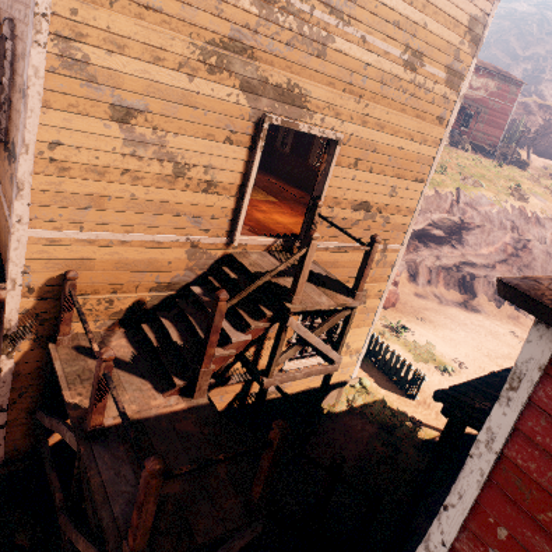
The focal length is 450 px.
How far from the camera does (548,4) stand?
214 ft

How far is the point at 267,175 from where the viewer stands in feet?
47.6

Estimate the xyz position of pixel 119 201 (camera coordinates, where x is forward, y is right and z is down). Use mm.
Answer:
(6824, -2235, -1105)

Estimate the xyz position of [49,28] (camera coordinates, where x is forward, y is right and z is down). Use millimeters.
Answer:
(5403, -2588, -2885)

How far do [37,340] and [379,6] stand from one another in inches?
304

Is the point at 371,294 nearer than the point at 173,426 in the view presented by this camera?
No

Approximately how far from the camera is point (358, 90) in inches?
313

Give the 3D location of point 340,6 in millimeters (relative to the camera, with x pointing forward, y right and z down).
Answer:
(6976, 1057, -4428)

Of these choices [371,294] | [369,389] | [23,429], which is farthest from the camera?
[369,389]

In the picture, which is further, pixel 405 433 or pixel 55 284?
pixel 405 433

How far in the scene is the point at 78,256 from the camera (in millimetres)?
6919

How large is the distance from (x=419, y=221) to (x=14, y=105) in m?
21.5

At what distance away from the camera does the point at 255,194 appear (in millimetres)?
11599

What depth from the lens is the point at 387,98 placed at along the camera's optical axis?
839cm

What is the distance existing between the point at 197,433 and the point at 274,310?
6.45ft

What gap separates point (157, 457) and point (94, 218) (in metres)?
3.86

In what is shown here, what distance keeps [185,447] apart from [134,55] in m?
5.05

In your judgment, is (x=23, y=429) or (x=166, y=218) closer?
(x=166, y=218)

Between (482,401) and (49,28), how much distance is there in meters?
8.25

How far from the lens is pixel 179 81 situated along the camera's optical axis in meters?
6.38

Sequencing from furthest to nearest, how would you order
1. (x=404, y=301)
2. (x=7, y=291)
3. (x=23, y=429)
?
(x=404, y=301) > (x=23, y=429) > (x=7, y=291)

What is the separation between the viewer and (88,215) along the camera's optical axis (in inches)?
264

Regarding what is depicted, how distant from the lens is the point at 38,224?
6.44 metres
